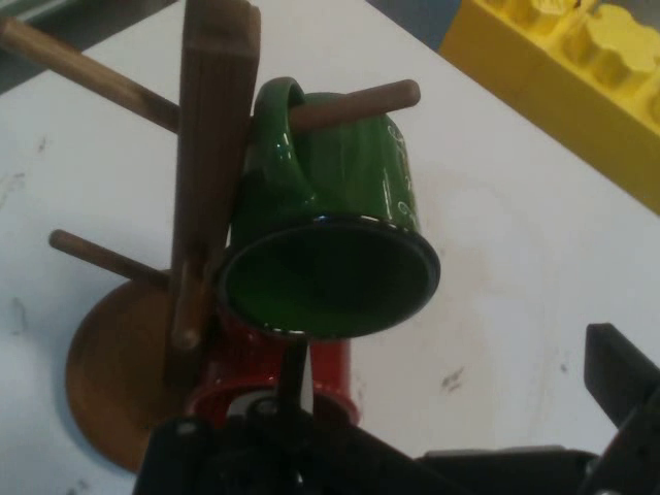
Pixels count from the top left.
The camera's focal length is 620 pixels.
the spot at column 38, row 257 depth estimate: 45.4cm
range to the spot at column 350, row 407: 33.6cm
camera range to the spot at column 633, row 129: 89.7cm
